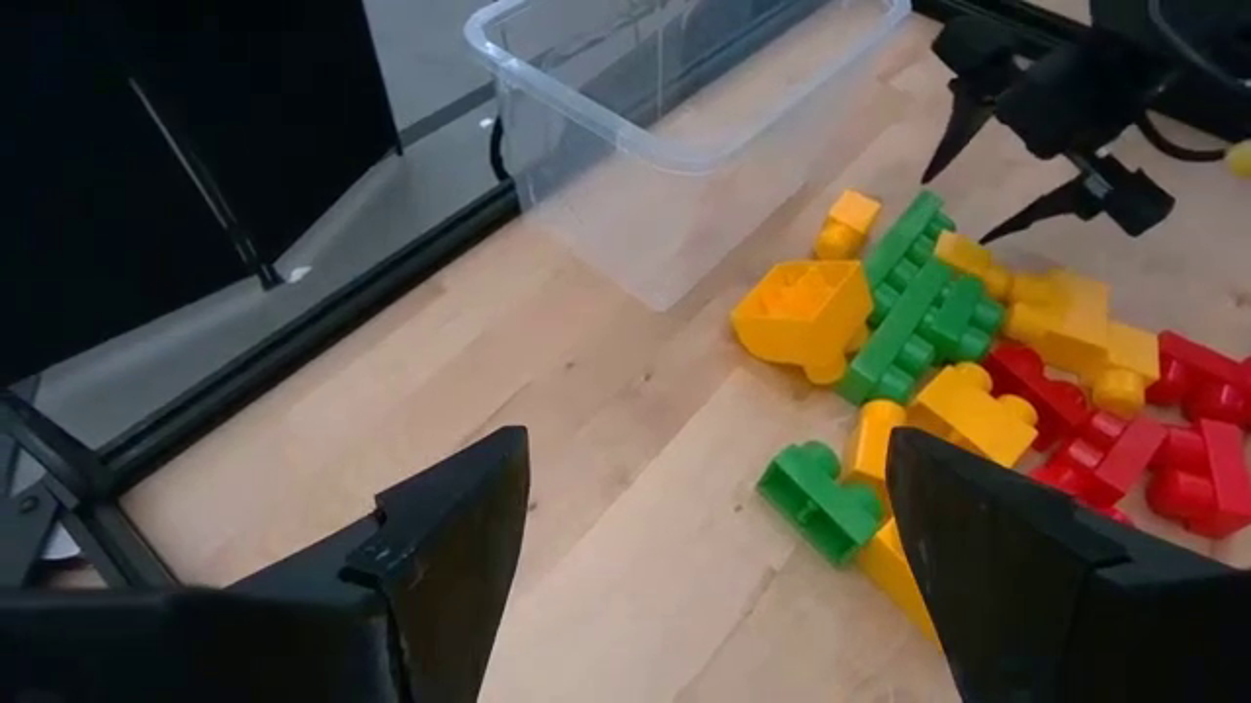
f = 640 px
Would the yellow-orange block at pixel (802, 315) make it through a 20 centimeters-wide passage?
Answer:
Yes.
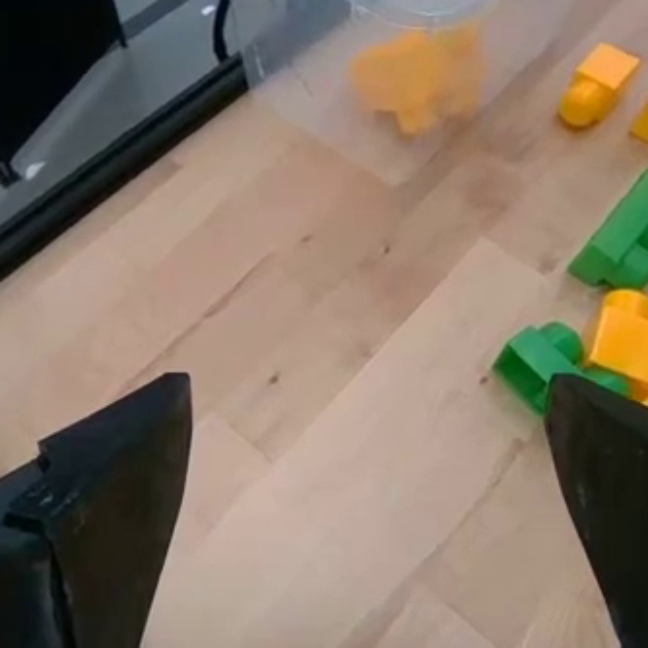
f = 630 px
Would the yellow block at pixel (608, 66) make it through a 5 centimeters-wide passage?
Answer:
Yes.
